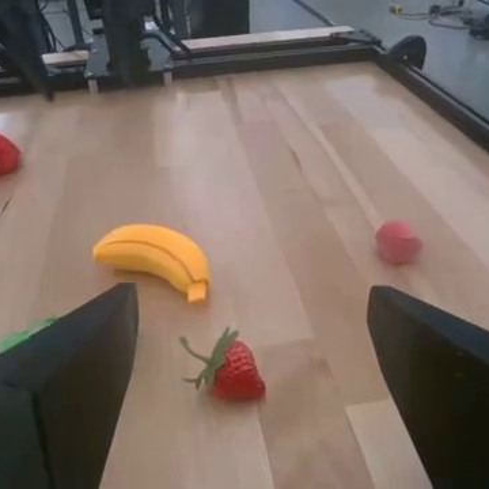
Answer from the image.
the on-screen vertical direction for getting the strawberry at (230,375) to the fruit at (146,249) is up
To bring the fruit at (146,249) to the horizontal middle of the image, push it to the right.
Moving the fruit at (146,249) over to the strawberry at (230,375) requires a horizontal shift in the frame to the right.
